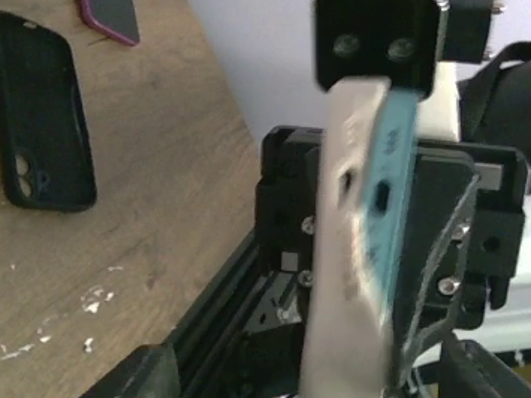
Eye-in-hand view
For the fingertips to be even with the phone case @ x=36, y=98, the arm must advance 34.5 centimetres.
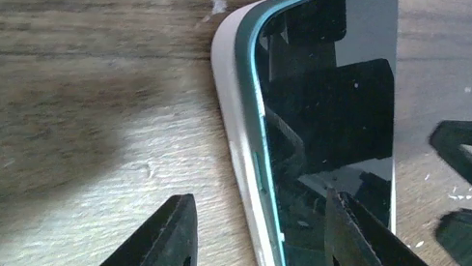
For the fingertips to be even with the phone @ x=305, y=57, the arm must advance 2.9 centimetres.
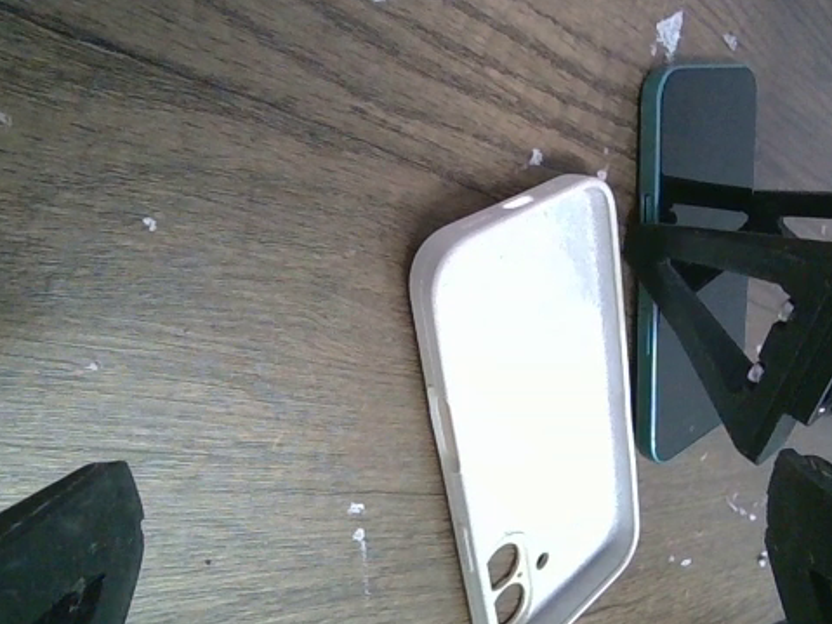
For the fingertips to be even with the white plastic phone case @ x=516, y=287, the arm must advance 10.4 centimetres.
